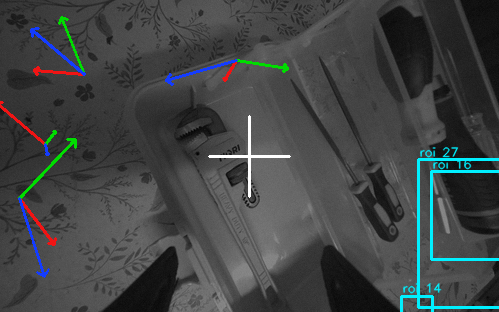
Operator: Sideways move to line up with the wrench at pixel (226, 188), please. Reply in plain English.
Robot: 2.4 centimetres left, more or less.
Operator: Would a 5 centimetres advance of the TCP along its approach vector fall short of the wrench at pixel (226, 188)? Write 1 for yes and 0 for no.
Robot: 1
